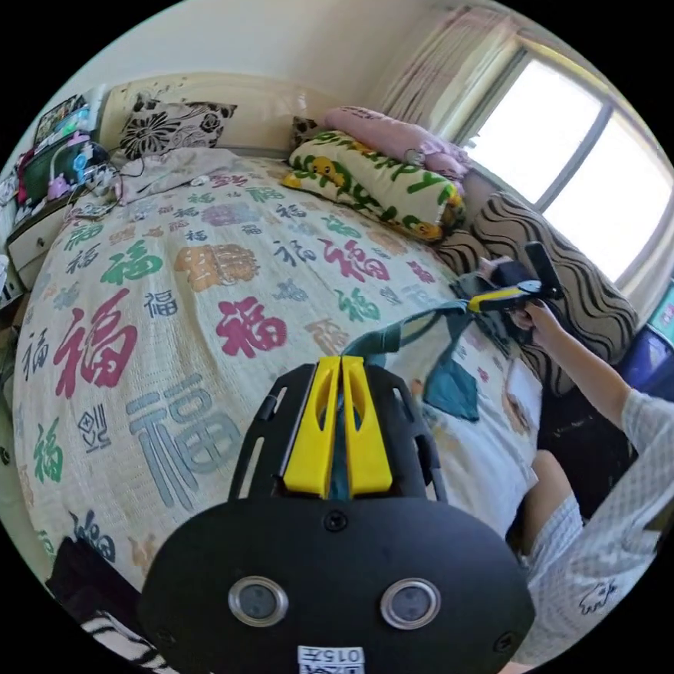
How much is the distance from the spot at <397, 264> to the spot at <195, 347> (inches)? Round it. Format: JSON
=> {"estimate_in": 34}
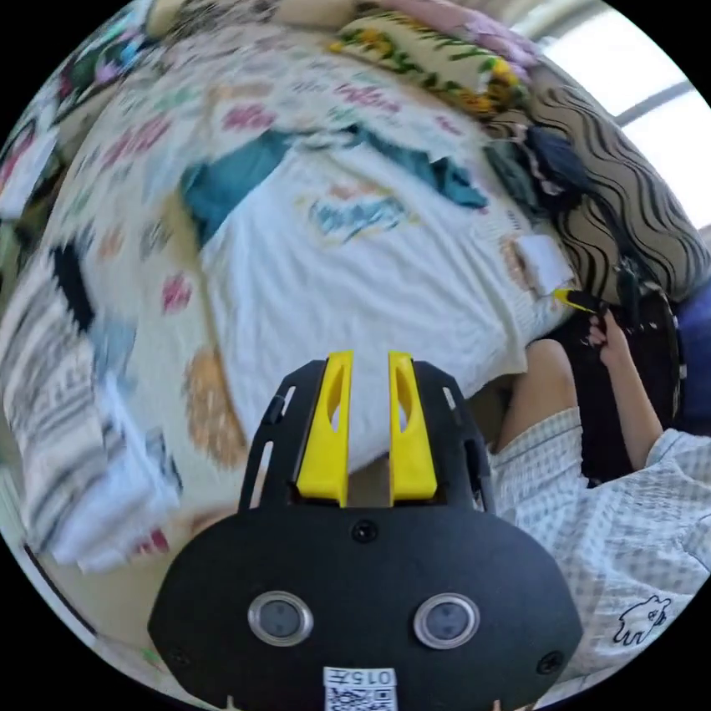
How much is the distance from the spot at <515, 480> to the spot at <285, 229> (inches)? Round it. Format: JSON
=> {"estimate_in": 30}
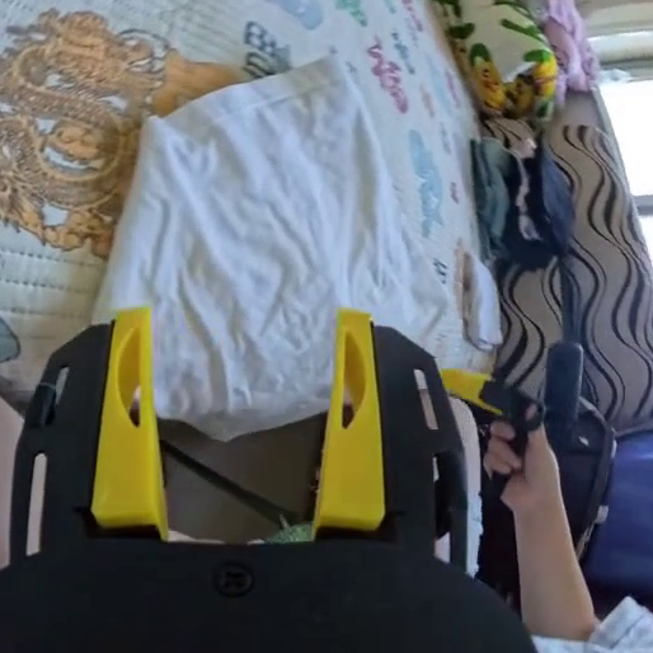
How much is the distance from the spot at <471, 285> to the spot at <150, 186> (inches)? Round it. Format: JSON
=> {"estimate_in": 34}
